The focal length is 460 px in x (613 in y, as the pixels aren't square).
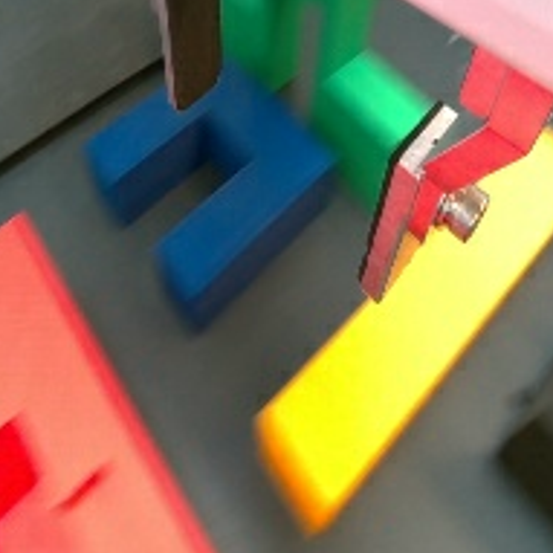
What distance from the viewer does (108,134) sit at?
248 millimetres

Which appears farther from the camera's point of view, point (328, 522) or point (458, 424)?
point (458, 424)

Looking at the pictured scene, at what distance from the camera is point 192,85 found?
167mm

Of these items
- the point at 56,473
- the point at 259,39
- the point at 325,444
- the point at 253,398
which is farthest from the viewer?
the point at 259,39

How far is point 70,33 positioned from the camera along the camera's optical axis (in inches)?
10.90

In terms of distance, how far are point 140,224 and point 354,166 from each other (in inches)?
5.04

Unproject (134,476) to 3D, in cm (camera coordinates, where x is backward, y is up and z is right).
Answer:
(-15.1, -5.0, -4.8)

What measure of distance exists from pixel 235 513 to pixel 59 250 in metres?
0.147

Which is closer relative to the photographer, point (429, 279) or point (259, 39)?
point (429, 279)

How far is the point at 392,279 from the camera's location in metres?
0.131

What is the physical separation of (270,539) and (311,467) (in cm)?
4.2

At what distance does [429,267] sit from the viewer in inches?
8.41

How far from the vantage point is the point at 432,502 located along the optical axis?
20.7 cm

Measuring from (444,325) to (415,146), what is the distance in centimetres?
10.8

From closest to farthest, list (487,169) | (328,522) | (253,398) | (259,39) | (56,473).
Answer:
(487,169) → (56,473) → (328,522) → (253,398) → (259,39)

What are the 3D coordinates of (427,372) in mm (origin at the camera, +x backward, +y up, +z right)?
(-192, -29, 62)

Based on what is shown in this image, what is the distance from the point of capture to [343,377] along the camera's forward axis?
18.8 centimetres

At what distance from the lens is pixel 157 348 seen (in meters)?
0.229

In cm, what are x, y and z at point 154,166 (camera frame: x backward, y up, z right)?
(-25.1, 4.7, -6.9)

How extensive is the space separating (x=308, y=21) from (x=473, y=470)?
0.259 metres

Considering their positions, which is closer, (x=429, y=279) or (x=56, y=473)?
(x=56, y=473)

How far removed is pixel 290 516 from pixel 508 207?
0.508ft

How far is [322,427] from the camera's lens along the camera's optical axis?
17.9 cm
